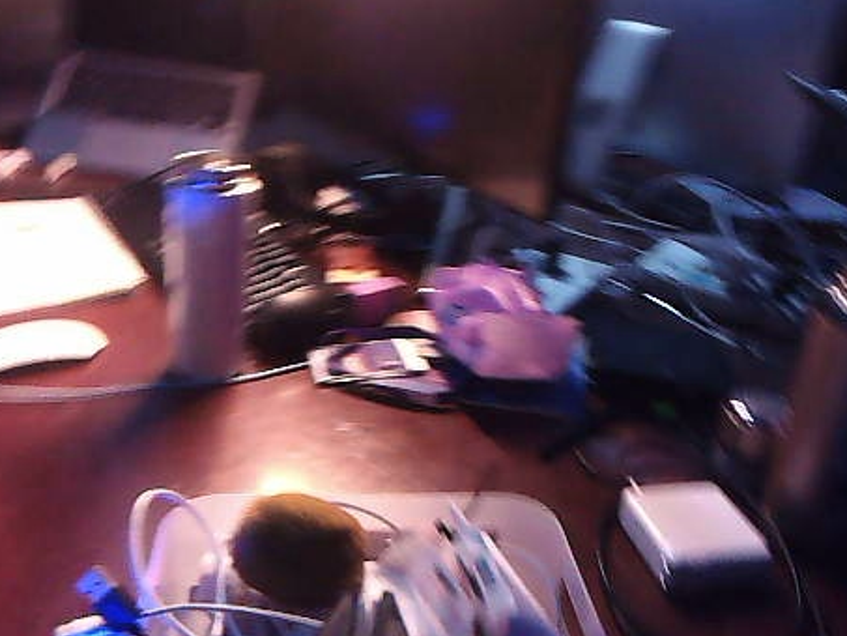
The span of the white adapter from edge to edge is 9.1 centimeters.
To grasp the kiwi, the gripper must open about 6.8 centimeters.
The real-world distance between the white adapter near x=700, y=545 and the kiwi near x=296, y=545 is approximately 29.3 centimeters.
Of the white adapter and the kiwi, the one in front from the camera's view is the kiwi.
